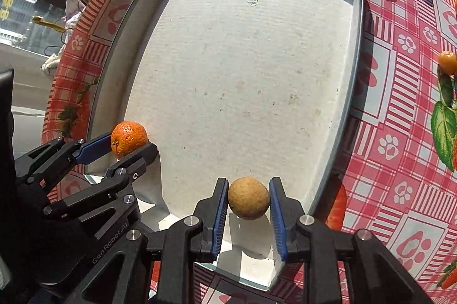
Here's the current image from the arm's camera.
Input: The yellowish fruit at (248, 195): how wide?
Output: about 26 mm
